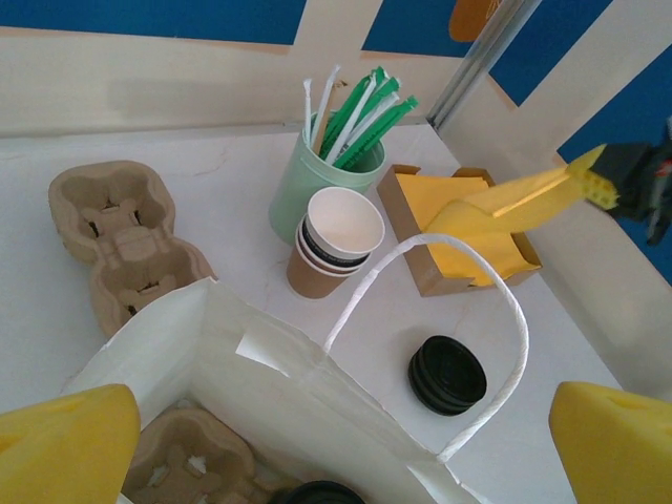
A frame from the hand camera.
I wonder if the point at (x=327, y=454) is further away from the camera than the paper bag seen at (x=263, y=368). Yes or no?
yes
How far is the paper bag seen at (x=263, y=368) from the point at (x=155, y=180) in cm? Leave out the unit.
28.8
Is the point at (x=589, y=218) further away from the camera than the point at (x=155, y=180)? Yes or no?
yes
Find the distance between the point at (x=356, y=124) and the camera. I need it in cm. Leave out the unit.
49.7
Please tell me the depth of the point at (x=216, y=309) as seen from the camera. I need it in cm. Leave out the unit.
22.1
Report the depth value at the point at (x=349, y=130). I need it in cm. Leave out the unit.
49.2
